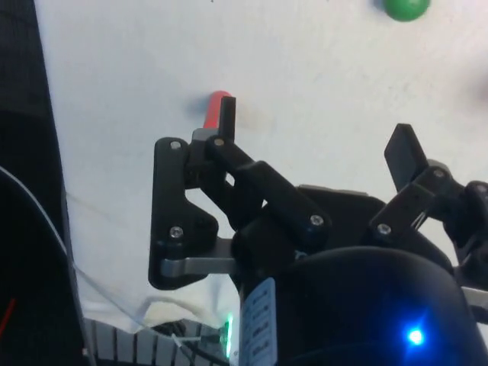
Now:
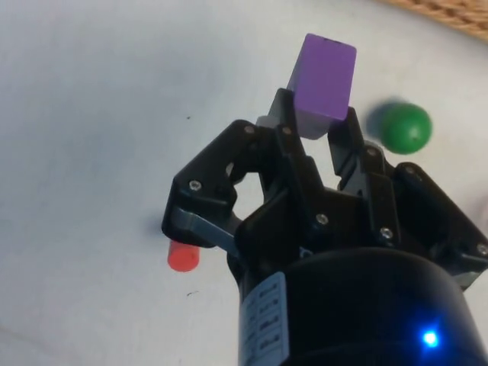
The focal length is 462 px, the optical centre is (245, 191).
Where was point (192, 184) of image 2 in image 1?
moved
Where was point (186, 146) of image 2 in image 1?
[212, 30]
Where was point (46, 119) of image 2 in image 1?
[94, 11]
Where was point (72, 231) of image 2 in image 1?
[126, 115]
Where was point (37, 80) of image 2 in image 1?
out of view
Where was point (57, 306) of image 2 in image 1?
[120, 184]
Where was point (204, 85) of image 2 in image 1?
out of view
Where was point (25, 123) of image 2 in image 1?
[79, 16]
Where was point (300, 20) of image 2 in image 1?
out of view
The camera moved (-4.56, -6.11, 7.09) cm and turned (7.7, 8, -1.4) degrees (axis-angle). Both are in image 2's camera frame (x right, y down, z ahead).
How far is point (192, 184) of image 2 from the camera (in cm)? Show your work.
In image 1: it moved, so can't triangulate
Depth by eye ≈ 15.6 cm
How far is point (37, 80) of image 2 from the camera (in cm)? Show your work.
In image 1: out of view, so can't triangulate
Depth by eye ≈ 37.7 cm
